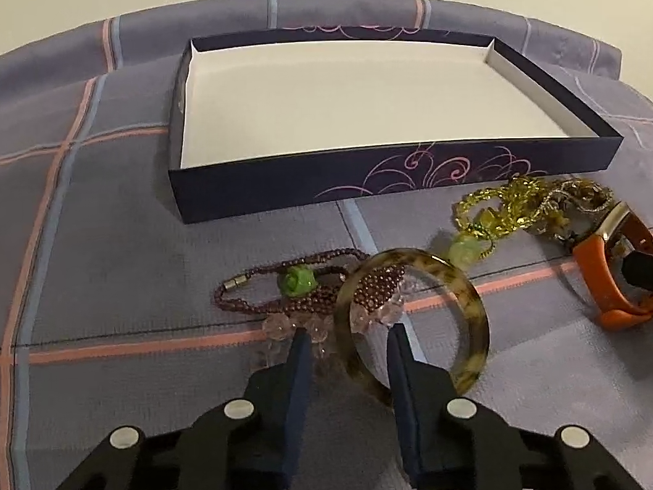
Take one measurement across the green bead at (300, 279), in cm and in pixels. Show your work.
Actual size ~ 1.6 cm
Edge pixels: (279, 290), (313, 273)
Size in the image = sqrt((313 - 279)**2 + (290 - 273)**2) = 38 px
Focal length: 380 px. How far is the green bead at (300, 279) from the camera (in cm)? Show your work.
Distance from the camera = focal length * actual size / size in the image = 380 * 1.6 / 38 = 16.0 cm
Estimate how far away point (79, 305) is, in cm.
13.4
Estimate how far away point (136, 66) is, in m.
0.277
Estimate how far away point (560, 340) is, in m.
0.149
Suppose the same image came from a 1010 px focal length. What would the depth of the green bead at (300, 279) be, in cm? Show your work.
Distance from the camera = focal length * actual size / size in the image = 1010 * 1.6 / 38 = 42.5 cm
